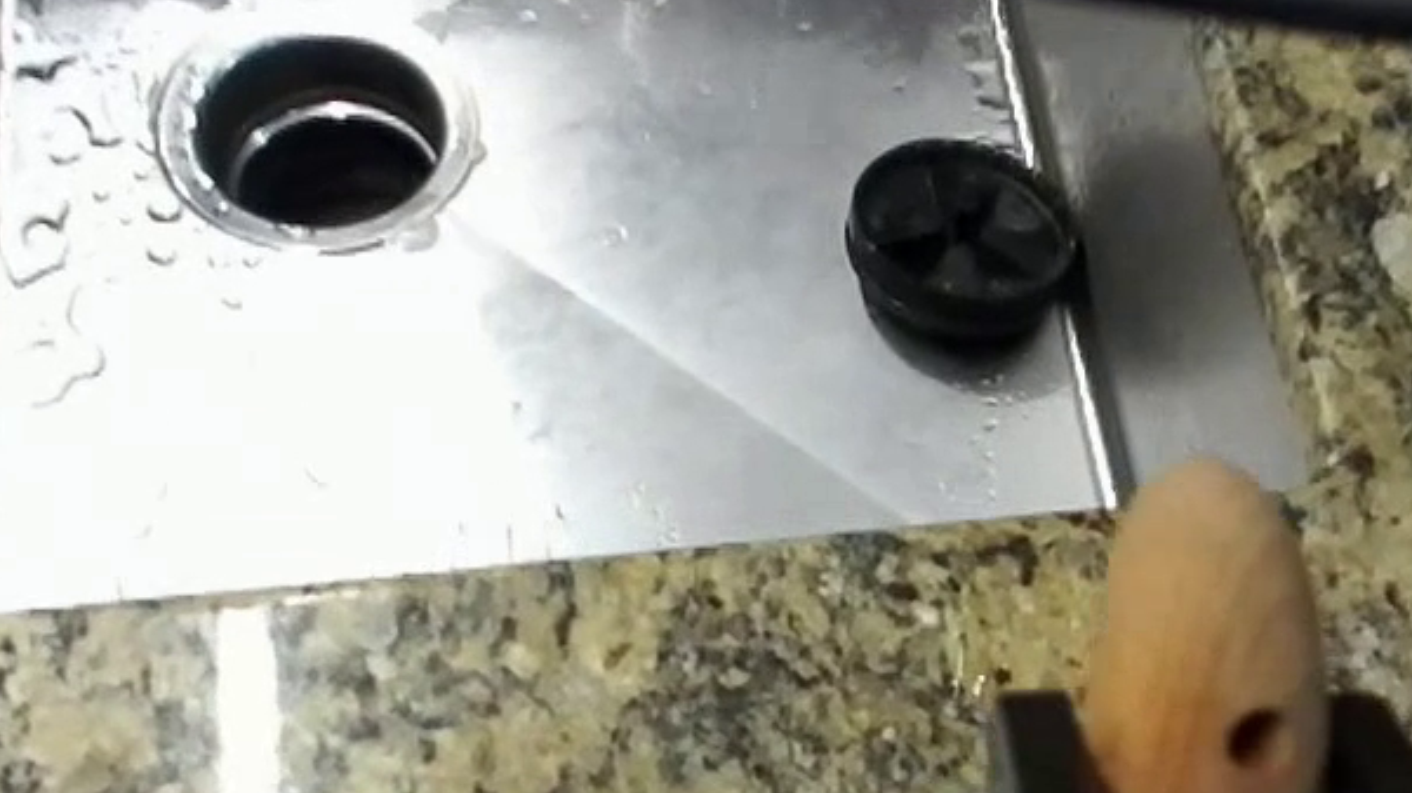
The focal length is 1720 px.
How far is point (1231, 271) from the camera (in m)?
0.510
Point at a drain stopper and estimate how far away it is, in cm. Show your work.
Position in the image: (968, 238)
Endpoints: (847, 221), (1077, 273)
Apparent size = √((1077 − 847)² + (273 − 221)²) = 236 px
Actual size ≈ 8.6 cm
Depth = focal length × actual size / apparent size = 1720 × 8.6 / 236 = 62.7 cm
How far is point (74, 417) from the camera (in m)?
0.581
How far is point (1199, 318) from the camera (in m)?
0.540
